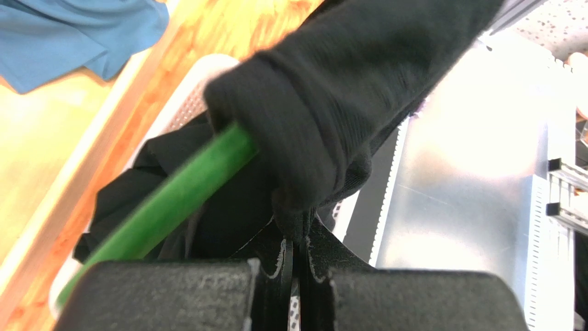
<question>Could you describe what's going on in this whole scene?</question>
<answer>A dark gripper reaches in from the bottom, with black fabric right in front of it and a blurry green bar stretching across the left. More dark fabric lies in a pale container behind it, and a blue cloth sits at the upper left on a wooden-looking surface. On the right there is a shiny, silvery flat panel with pale edges.</answer>
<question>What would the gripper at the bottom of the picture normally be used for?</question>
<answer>It is used for grasping and holding objects so they can be picked up and moved.</answer>
<question>Quick one: the green bar near [179, 199] or the point at [96, 94], which is farther out from the camera?</question>
<answer>The point at [96, 94].</answer>
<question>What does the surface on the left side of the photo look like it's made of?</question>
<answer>It looks like warm, orange-brown wood.</answer>
<question>Which is closest to the camera between the point at [314, 41] and the point at [180, 80]?</question>
<answer>The point at [314, 41].</answer>
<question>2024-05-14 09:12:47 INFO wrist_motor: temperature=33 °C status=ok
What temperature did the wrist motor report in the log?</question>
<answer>33 °C</answer>
<question>What's the distance to the point at [568, 197] from the camera position?</question>
<answer>64.5 cm.</answer>
